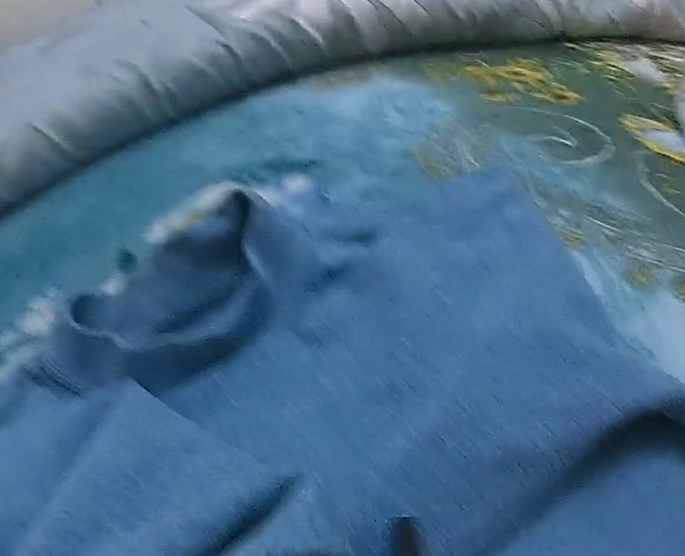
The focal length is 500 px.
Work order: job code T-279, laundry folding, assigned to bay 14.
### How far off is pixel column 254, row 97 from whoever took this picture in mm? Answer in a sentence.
Judging by eye, pixel column 254, row 97 is 408 mm from the camera.

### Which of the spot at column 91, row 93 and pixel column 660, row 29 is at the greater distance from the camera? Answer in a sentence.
Of the spot at column 91, row 93 and pixel column 660, row 29, the one sitting further away is pixel column 660, row 29.

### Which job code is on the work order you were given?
T-279

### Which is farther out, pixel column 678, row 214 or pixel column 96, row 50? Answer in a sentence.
In terms of distance to the camera, between pixel column 678, row 214 and pixel column 96, row 50 the larger belongs to pixel column 96, row 50.

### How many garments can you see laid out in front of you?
One

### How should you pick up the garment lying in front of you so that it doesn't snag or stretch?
Grip the fabric gently and lift slowly

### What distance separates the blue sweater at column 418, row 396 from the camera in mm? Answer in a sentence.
The scene depth at the blue sweater at column 418, row 396 is 149 mm.

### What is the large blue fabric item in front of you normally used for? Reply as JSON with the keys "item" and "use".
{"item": "blue top", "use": "worn on the upper body as clothing"}

